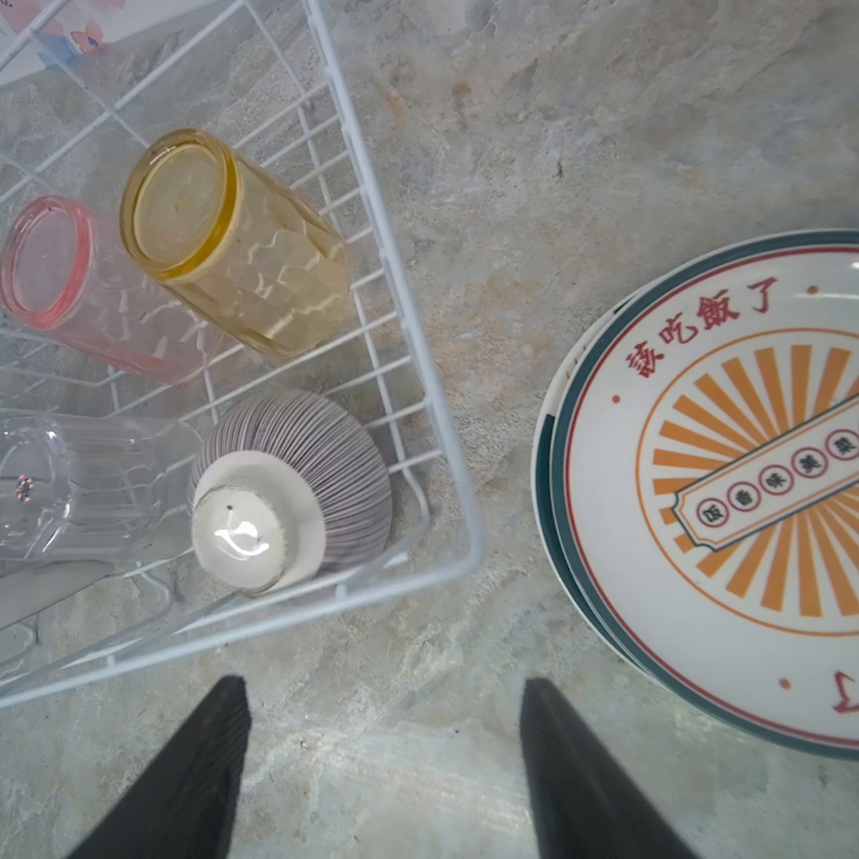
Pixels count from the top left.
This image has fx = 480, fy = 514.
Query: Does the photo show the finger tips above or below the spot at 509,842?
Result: The finger tips appear above the spot at 509,842 in the photo.
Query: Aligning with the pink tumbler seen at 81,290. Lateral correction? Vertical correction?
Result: I'd say 143 mm left and 39 mm up.
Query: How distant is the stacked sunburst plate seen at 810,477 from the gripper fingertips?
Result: Something like 187 mm.
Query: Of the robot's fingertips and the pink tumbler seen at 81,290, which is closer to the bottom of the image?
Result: The robot's fingertips are nearer the bottom of the image than the pink tumbler seen at 81,290.
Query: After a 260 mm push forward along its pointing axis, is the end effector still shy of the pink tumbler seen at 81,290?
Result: No
